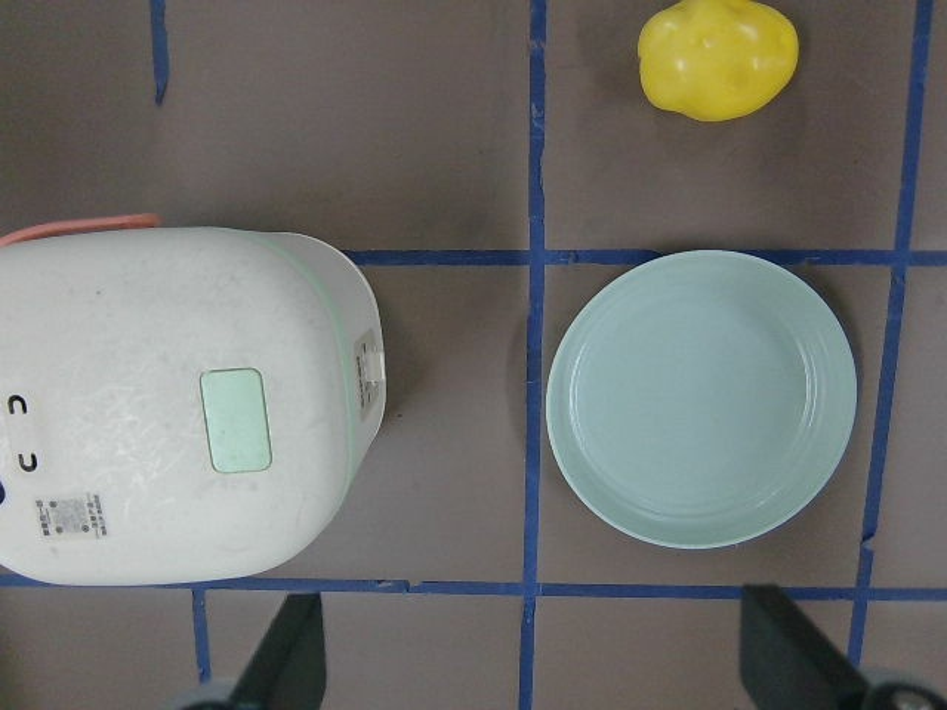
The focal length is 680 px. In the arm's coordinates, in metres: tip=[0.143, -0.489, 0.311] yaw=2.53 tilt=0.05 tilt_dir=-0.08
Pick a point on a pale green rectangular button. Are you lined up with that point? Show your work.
Pale green rectangular button: pixel (234, 406)
Where the gripper would land: (517, 383)
Gap right in the picture ≈ -0.122 m
Gap up in the picture ≈ 0.023 m (measured parallel to the ground, though from here the point appears below the landing spot)
Picture right, in the arm's axes = (cos(yaw), sin(yaw)) = (cos(2.53), sin(2.53)) = (-0.819, 0.574)
Picture up, in the arm's axes = (-sin(yaw), cos(yaw)) = (-0.574, -0.819)
Move = gap right * picture right + gap up * picture up = -0.122 * (-0.819, 0.574) + 0.023 * (-0.574, -0.819) = (0.087, -0.089) m
Goal = tip + move = (0.143, -0.489) + (0.087, -0.089) = (0.230, -0.578) m
Length of the move = sqrt(0.087^2 + (-0.089)^2) = 0.124 m
Lined up (within 0.02 m)? 0.124 >= 0.02, so no
